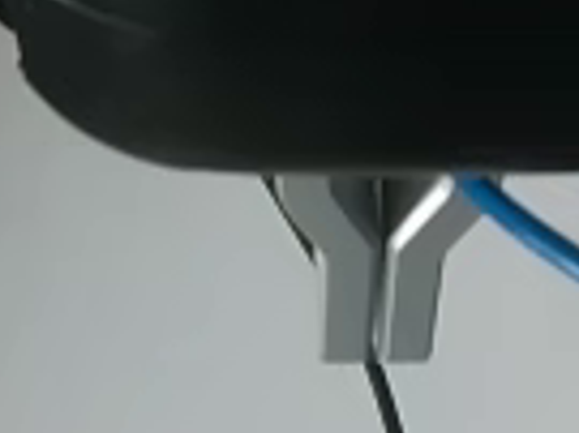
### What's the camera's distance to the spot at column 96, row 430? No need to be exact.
1.25 m

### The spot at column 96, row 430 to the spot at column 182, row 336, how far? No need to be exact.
0.12 m

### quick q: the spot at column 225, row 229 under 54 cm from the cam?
no

